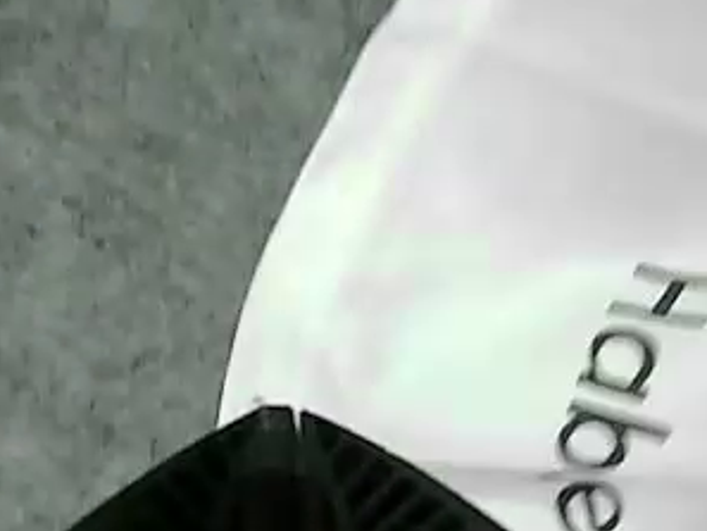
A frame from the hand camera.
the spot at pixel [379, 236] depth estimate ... 219 mm
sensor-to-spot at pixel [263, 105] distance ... 207 mm
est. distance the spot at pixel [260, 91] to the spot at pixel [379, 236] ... 38 mm
